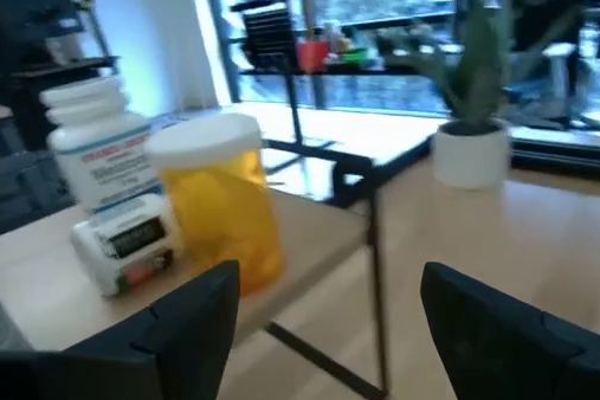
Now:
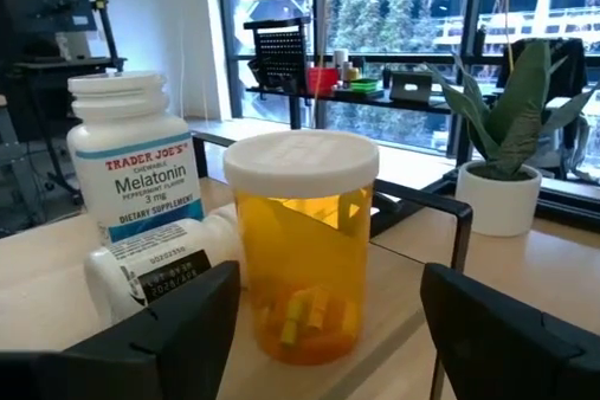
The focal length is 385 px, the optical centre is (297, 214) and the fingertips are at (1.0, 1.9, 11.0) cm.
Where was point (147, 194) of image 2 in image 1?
[121, 179]
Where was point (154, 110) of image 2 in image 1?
[115, 109]
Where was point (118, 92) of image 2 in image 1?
[84, 98]
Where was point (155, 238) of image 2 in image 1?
[122, 209]
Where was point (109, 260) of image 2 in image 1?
[86, 229]
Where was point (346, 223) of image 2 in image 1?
[249, 180]
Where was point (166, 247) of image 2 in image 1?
[130, 215]
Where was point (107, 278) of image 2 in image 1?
[85, 242]
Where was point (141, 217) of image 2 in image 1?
[119, 198]
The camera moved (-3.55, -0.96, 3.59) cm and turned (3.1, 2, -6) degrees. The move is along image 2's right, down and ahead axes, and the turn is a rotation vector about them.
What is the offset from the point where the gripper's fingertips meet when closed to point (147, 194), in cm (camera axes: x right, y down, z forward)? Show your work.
Same point in image 1: (121, 179)
Lens distortion: small
Without the rotation = (121, 179) rotated by (-3.1, -2, 6) degrees = (109, 180)
Parallax in x = 109 − 147 = -38 px
Pixels from centre = 109 − 297 = -188 px
Depth = (focal length × move right − pixels from centre × move ahead) / parallax = (385 × (-3.55) − (-188) × 3.59) / (-38) = (-1366.75 − (-674.92)) / (-38) = -691.83 / (-38) = 18.2 cm
Right of the camera = (x − centre x) × depth / focal length = (147 − 297) × 18.2 / 385 = -7.1 cm
Down from the camera = (y − centre y) × depth / focal length = (194 − 214) × 18.2 / 385 = -0.9 cm
Offset = (right, down, depth) − fingertips = (-7.1, -0.9, 18.2) − (1.0, 1.9, 11.0) = (-8.1, -2.8, 7.2) cm
Between the fingers? no
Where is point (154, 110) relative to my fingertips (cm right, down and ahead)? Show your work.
Same point in image 1: (115, 109)
Lens distortion: small
Without the rotation = (115, 109) rotated by (-3.1, -2, 6) degrees = (112, 110)
Parallax in x = 112 − 154 = -42 px
Pixels from centre = 112 − 297 = -185 px
Depth = (focal length × move right − pixels from centre × move ahead) / parallax = (385 × (-3.55) − (-185) × 3.59) / (-42) = (-1366.75 − (-664.15)) / (-42) = -702.6 / (-42) = 16.7 cm
Right of the camera = (x − centre x) × depth / focal length = (154 − 297) × 16.7 / 385 = -6.2 cm
Down from the camera = (y − centre y) × depth / focal length = (110 − 214) × 16.7 / 385 = -4.5 cm
Offset = (right, down, depth) − fingertips = (-6.2, -4.5, 16.7) − (1.0, 1.9, 11.0) = (-7.2, -6.4, 5.7) cm
Between the fingers? no
